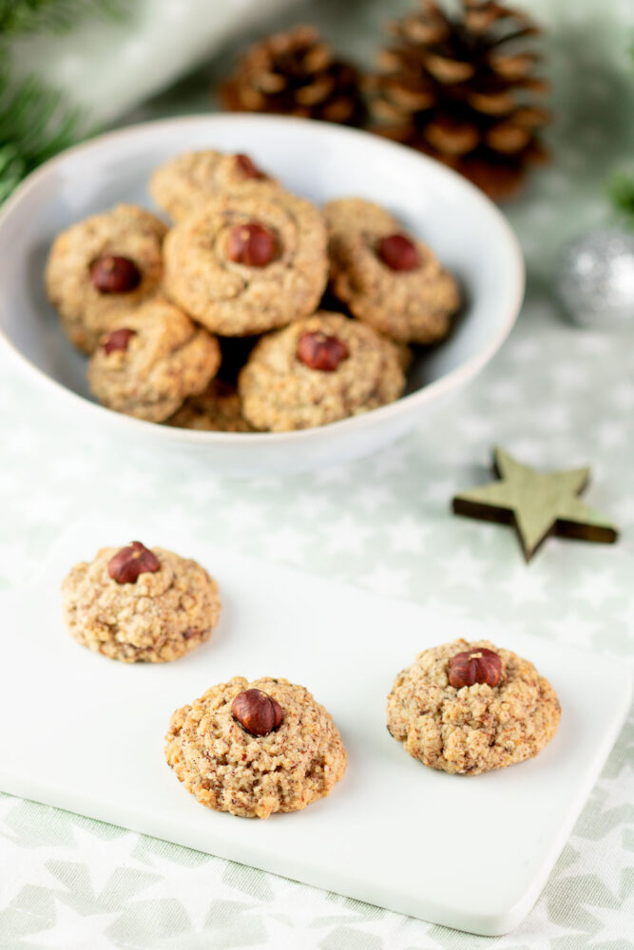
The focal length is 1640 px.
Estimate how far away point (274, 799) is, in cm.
38.5
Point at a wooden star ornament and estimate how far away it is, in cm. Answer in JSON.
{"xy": [536, 503], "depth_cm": 47.4}
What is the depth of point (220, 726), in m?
0.394
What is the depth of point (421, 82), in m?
0.580
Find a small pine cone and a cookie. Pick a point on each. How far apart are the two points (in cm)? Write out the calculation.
Small pine cone: at (295, 80), depth ≈ 59.6 cm
Cookie: at (259, 754), depth ≈ 38.9 cm
Gap in the image plane ≈ 21.0 cm
Depth gap = 59.6 − 38.9 = 20.7 cm
Distance = √(gap in the image plane² + depth gap²) = √(21.0² + 20.7²) = 29.5 cm
